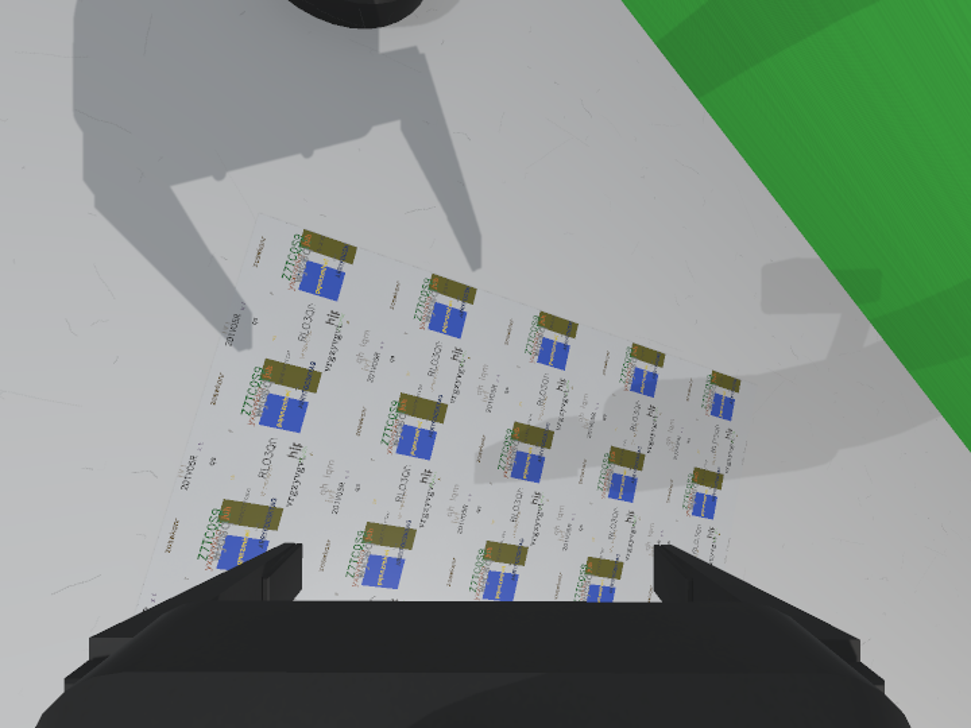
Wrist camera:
Determine whether the sheet of paper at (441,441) is positioned to the right of the gripper in the frame. Answer: No.
what's the in-plane offset to the spot at (165,120) from the tool tip's line
(Unit: meters) Answer: Needs 0.127 metres to the left and 0.158 metres up to point at the spot at (165,120).
From the wrist cam's point of view, where is the spot at (287,330) relative to the gripper's aim, horizontally and vertically (meters)? Answer: You'd go 0.083 metres to the left and 0.074 metres up.
Does the spot at (705,490) lie on the left-hand or right-hand side of the gripper? Answer: Easy: right.
How far must the jaws travel forward to reach the level of the spot at (287,330) (meters)? Answer: 0.071 metres or so.
How far in front of the end effector tip, along its axis, is the sheet of paper (meters)? Answer: Close to 0.095 metres.
Quick check: fingertips to the spot at (165,120), along the approach axis, how far (meters)? Answer: About 0.057 metres along the axis.
